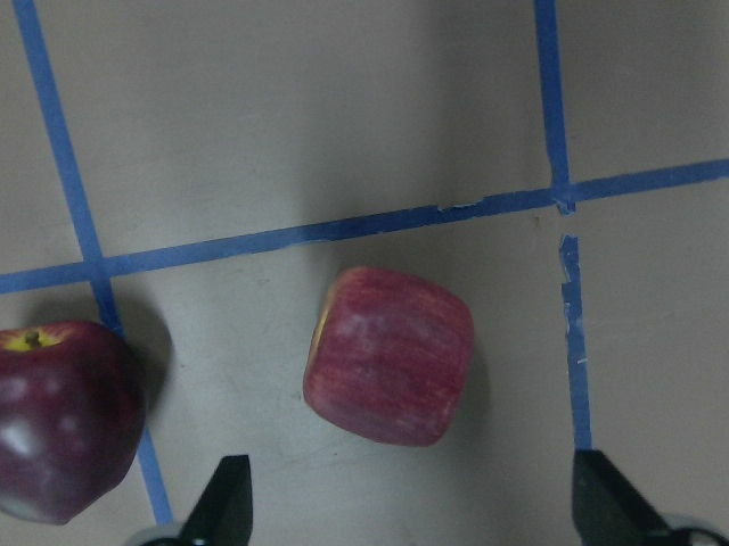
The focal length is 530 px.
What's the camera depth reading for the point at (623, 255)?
It's 272 millimetres away.

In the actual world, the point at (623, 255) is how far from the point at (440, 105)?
I get 122 millimetres.

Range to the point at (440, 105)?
Approximately 252 millimetres.

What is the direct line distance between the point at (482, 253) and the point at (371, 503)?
Approximately 156 millimetres.

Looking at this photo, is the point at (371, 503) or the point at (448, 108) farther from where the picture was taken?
The point at (371, 503) is the more distant one.

